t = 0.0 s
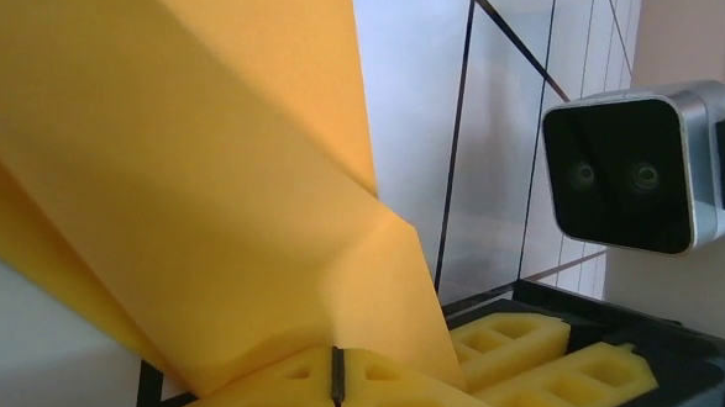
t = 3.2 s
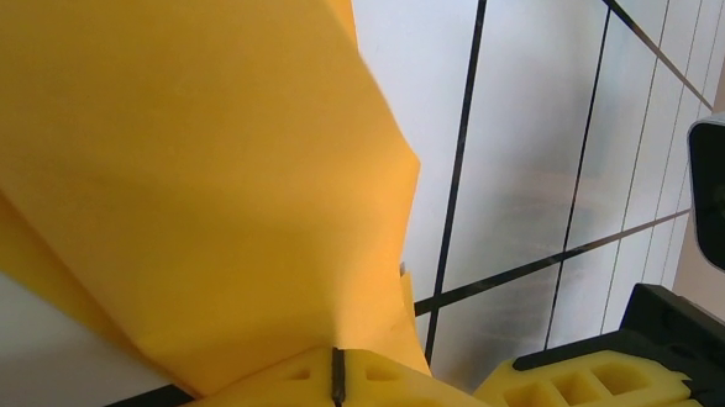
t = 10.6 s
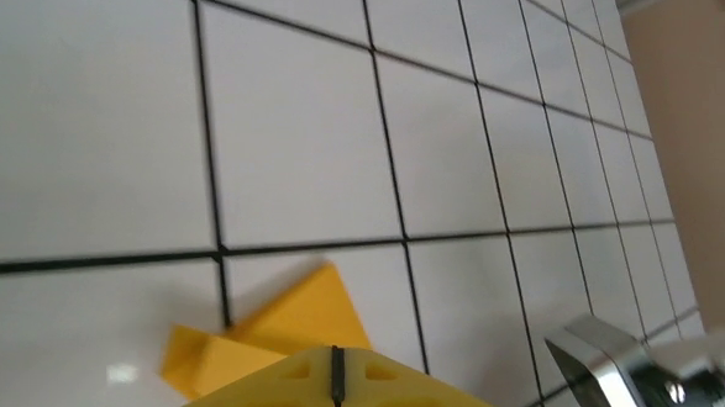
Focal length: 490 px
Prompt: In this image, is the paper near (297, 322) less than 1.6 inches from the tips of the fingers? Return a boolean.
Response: False

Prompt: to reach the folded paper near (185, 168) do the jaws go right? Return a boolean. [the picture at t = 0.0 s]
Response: False

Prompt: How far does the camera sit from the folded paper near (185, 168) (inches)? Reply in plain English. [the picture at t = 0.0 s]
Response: The folded paper near (185, 168) lies at roughly 2.6 inches from the camera.

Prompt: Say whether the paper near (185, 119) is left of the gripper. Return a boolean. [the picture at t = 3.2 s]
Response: True

